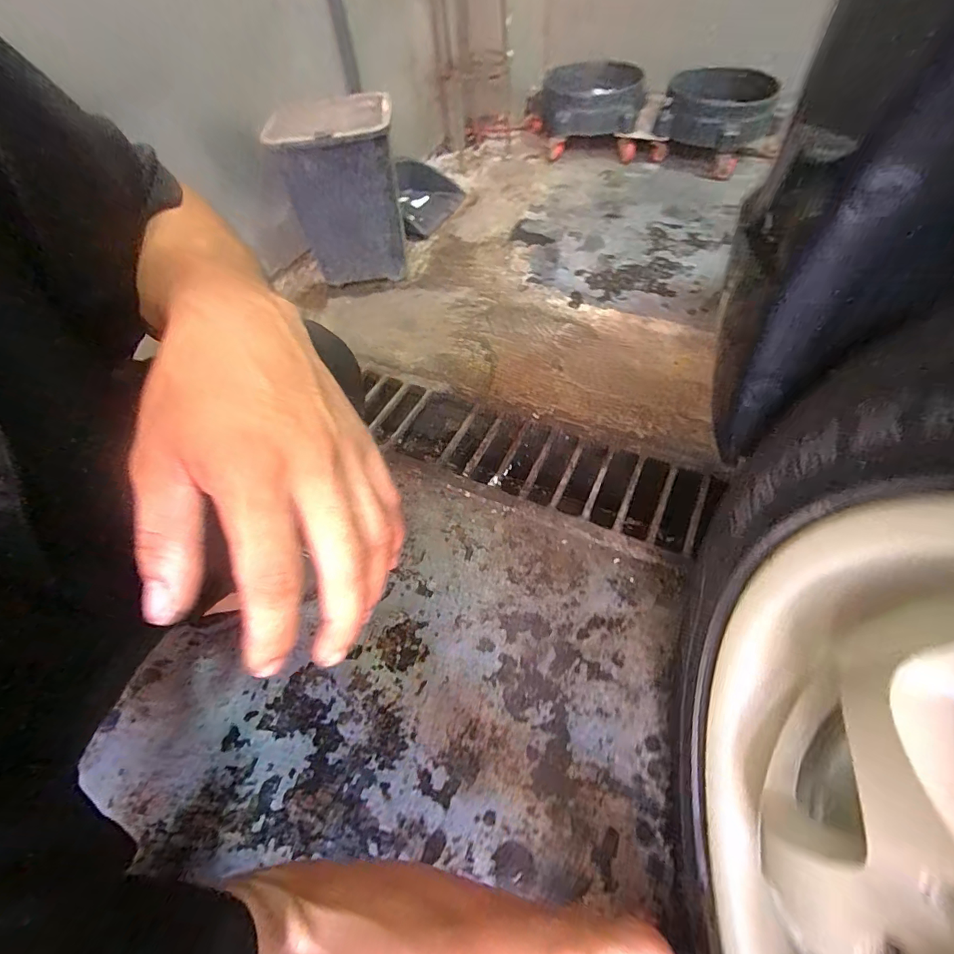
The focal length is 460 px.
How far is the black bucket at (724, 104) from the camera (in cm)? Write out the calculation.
Edges: (659, 113), (774, 112)
Physical size ≈ 33.0 cm
Apparent size = √((774 − 659)² + (113 − 112)²) = 115 px
Depth = focal length × physical size ÷ apparent size = 460 × 33.0 ÷ 115 = 132.0 cm
